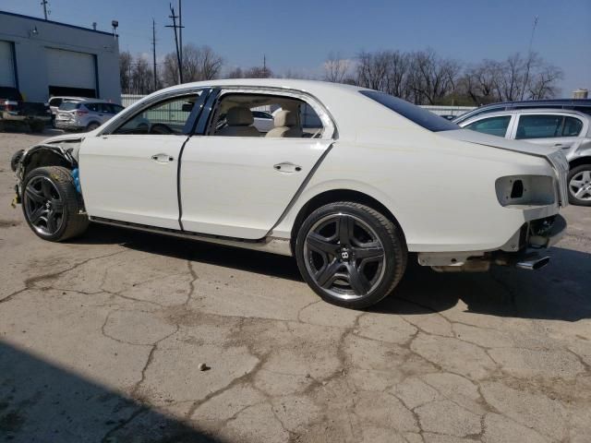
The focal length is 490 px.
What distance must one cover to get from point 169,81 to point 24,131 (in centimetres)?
5292

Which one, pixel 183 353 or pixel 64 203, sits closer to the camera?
pixel 183 353

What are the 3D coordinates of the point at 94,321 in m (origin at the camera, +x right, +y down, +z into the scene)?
(-1.36, 0.68, 3.31)

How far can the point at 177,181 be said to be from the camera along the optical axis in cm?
404

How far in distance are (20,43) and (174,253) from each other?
32.6 m

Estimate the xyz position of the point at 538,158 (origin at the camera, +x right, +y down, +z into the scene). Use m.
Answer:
(1.55, -0.40, 3.12)

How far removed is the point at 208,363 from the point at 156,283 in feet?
4.50

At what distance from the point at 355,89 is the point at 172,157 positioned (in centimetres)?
159

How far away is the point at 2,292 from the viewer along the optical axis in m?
3.75

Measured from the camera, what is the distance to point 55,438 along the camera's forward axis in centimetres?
219

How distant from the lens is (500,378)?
9.02ft

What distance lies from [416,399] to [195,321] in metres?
1.57

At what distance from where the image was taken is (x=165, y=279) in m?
4.12

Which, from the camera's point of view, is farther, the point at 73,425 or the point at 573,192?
the point at 573,192

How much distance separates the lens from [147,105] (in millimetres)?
4410

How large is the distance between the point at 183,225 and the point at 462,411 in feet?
8.58

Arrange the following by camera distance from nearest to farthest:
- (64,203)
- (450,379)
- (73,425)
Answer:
(73,425) < (450,379) < (64,203)

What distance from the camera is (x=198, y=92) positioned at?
4.18 metres

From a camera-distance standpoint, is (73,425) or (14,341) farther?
(14,341)

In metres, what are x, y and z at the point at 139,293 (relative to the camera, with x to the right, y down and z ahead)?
(-1.21, 0.56, 3.80)

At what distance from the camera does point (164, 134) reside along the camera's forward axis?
4.31 meters

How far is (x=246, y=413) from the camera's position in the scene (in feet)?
7.82

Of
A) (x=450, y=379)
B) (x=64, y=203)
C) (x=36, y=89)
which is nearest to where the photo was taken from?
(x=450, y=379)
